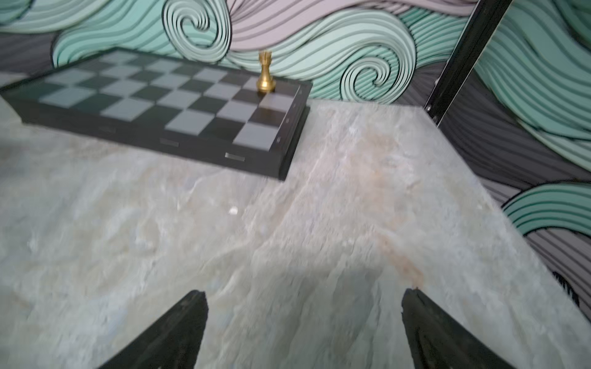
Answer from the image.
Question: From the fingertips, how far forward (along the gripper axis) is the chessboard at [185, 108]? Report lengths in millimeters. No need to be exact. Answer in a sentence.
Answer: The gripper's remaining advance to be level with the chessboard at [185, 108] is 212 mm.

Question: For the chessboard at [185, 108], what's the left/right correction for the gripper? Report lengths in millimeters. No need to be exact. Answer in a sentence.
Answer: The left-right offset of the chessboard at [185, 108] with respect to the end effector is 150 mm to the left.

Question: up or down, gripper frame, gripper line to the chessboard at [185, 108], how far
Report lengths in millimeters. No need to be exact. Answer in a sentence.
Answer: In the tool frame, the up-or-down offset from the tool line to the chessboard at [185, 108] is 49 mm up.

